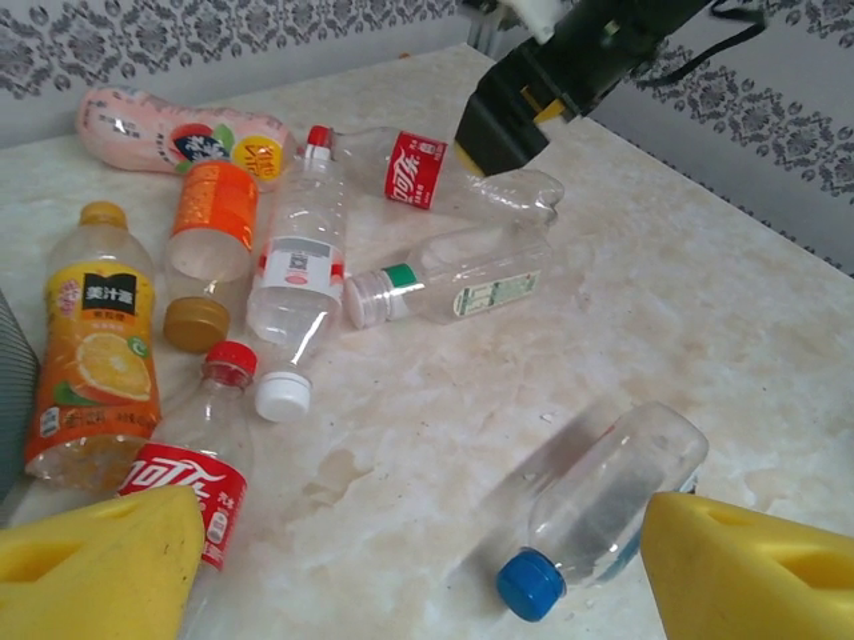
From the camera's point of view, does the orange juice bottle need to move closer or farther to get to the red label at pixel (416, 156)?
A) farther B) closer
A
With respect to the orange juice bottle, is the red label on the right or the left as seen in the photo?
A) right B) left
A
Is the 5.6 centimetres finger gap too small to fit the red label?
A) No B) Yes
A
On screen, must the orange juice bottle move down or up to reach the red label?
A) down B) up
B
